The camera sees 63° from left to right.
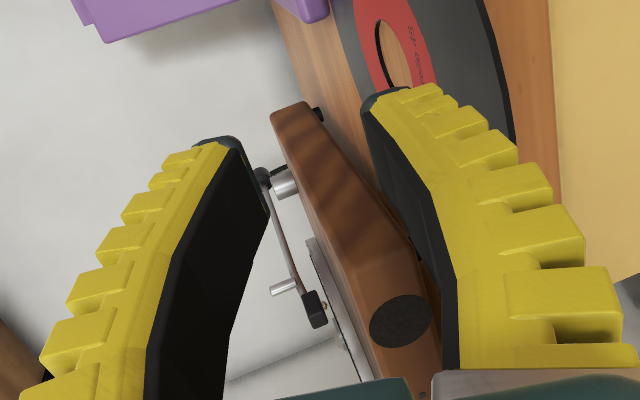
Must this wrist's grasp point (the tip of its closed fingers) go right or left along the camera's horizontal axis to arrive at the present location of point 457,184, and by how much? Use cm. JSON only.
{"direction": "right", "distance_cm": 2.6}

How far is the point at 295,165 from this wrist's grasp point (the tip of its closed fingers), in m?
0.27

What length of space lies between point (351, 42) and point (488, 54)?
147 mm

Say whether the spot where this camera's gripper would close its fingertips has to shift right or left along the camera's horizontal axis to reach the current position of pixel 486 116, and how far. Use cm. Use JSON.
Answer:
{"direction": "right", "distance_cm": 5.0}

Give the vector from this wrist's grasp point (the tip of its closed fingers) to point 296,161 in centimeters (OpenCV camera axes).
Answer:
(-1.7, -2.2, 27.1)

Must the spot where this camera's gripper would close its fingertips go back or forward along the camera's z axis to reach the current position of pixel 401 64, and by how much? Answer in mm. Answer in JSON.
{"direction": "forward", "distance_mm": 73}

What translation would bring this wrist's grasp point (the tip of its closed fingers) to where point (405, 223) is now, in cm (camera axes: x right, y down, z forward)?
(2.3, 1.4, -1.5)

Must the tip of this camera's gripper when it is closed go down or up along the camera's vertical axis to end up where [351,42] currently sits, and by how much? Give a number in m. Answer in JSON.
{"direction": "up", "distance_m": 0.074}

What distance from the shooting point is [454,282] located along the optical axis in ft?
0.25

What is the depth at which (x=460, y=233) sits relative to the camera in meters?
0.08

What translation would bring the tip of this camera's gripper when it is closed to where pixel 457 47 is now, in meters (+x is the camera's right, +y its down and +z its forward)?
(0.042, -0.036, 0.010)

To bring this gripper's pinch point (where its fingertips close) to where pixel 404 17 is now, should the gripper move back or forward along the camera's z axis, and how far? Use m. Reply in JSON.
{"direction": "forward", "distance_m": 0.042}

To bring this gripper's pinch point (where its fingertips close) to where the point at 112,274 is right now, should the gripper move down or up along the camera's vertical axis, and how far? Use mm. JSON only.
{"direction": "down", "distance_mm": 23}

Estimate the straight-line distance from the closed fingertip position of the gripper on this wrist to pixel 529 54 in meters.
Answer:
0.08

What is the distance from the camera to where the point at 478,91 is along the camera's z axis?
0.15 metres

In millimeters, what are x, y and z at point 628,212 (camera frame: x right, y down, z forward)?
(126, 5, 212)

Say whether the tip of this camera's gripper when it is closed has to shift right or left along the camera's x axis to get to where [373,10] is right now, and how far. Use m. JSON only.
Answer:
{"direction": "right", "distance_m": 0.024}

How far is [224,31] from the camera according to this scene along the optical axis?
571 mm

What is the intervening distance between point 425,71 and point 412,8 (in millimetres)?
22

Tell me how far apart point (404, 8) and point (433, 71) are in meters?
0.03
